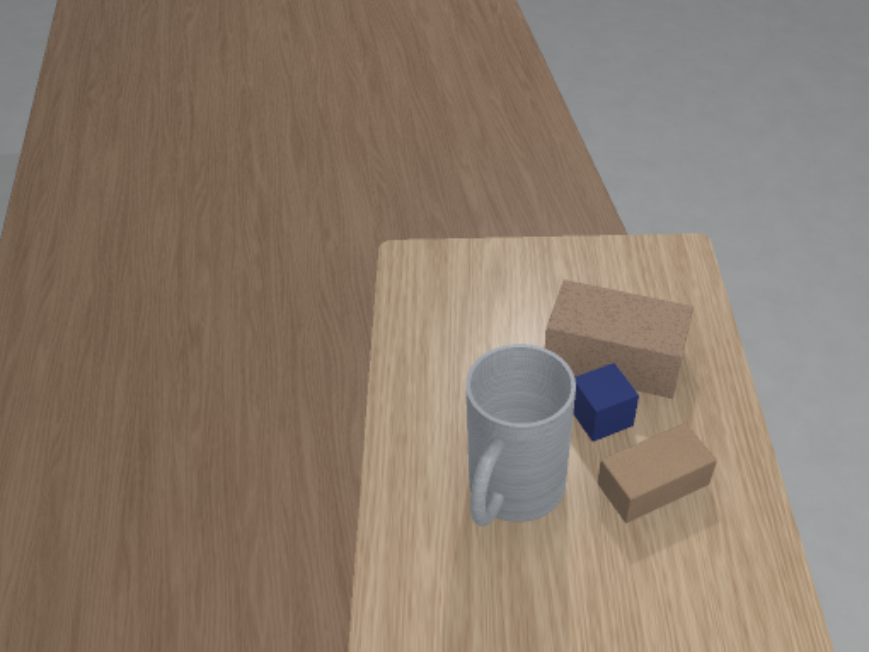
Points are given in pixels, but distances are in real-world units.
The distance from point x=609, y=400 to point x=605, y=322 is 7.0 cm.
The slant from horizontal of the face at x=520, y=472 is 90 degrees.
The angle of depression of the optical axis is 45 degrees.
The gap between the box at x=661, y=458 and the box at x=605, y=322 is 4.8 cm.
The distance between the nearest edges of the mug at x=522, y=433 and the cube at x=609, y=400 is 3.2 cm.
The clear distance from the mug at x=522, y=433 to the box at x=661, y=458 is 2.3 cm.
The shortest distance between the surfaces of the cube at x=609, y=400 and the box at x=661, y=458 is 3.4 cm.
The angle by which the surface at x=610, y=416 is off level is 89 degrees.
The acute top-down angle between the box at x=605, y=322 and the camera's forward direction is 68 degrees.
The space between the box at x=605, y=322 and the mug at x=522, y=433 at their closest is 7.6 cm.
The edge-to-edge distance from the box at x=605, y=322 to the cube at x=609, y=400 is 0.8 cm.
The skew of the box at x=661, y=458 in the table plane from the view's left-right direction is 25 degrees.
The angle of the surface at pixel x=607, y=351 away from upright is 0 degrees.
